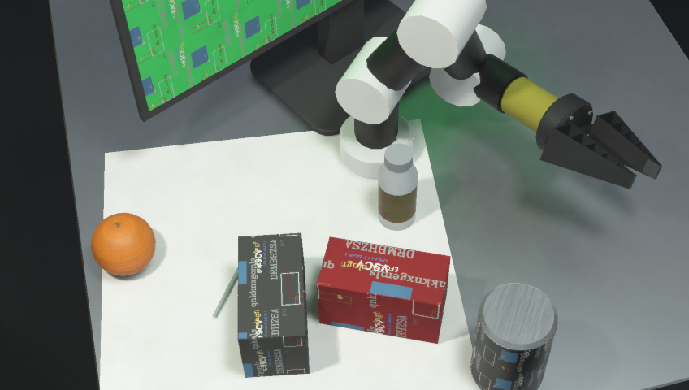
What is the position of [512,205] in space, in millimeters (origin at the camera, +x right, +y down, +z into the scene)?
(192, 13, 1198)

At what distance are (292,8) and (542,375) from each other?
1.614ft

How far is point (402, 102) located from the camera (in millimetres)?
1301

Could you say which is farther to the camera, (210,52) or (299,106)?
(299,106)

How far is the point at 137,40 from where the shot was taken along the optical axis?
1060mm

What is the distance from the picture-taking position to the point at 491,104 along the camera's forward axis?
3.836 feet

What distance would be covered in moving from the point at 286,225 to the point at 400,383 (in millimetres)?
235

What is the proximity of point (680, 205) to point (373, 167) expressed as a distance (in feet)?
1.157

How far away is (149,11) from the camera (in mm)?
1047

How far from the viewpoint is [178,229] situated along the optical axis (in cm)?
118.5

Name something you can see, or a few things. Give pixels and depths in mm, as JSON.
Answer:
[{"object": "bottle", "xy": [397, 188], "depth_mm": 1118}, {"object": "can", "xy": [513, 338], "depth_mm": 964}]

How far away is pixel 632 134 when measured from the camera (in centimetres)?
111.8

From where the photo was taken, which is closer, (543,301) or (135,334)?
(543,301)

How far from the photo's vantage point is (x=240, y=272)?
105.4 centimetres

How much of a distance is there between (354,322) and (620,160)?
1.084 feet

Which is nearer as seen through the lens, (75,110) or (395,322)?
(395,322)

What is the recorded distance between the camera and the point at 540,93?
1131 millimetres

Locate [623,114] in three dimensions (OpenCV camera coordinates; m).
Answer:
(0.341, -0.098, 1.281)
